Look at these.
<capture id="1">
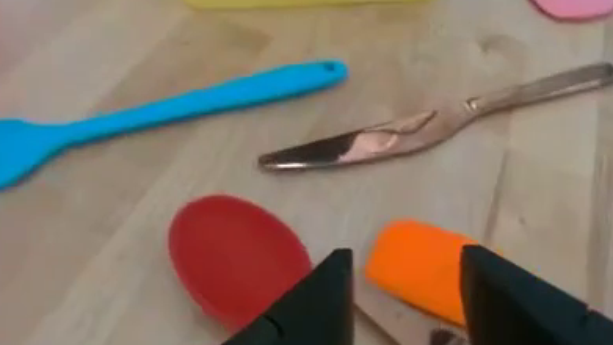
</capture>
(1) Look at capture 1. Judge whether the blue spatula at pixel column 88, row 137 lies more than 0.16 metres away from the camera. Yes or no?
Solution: yes
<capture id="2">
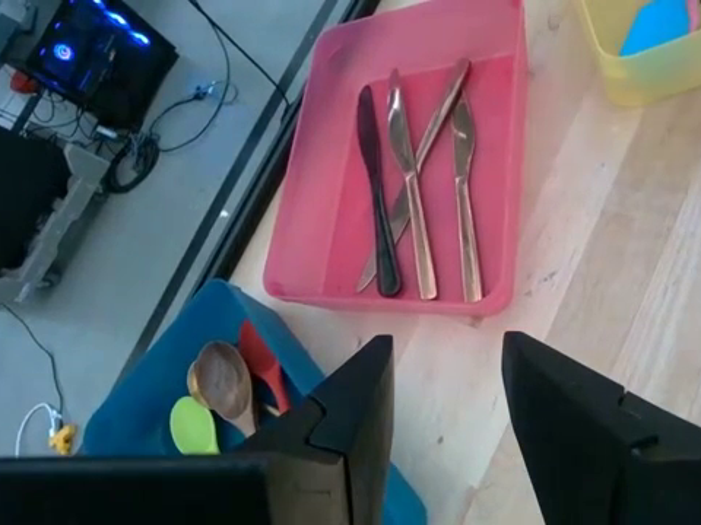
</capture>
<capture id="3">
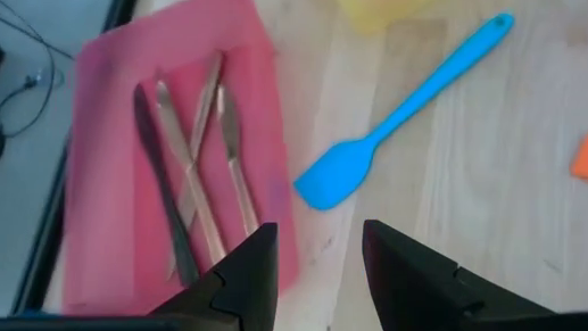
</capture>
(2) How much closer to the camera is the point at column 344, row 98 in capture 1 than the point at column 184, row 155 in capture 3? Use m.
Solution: 0.084
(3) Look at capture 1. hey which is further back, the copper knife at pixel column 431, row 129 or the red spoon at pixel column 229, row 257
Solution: copper knife
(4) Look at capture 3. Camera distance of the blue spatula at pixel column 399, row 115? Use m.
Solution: 0.286
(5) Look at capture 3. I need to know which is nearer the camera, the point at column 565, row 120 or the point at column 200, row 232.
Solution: point at column 565, row 120
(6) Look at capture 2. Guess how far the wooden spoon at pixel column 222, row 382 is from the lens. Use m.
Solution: 0.411
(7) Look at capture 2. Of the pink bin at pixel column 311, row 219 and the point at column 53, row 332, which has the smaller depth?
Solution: pink bin at pixel column 311, row 219
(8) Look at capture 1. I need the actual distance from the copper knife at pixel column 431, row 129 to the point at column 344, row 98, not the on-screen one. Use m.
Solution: 0.048
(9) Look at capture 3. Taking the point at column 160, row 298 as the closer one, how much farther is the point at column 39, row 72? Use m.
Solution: 1.547
